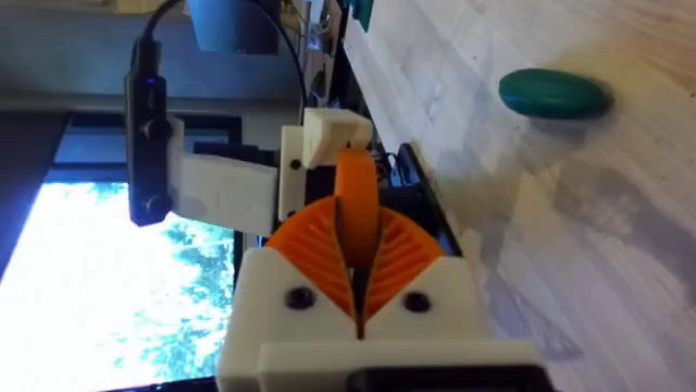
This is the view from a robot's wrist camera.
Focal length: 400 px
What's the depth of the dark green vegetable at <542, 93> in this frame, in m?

around 0.265 m

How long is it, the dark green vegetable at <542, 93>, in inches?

around 3.2 in

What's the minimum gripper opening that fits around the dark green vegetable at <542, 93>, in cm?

around 3.0 cm

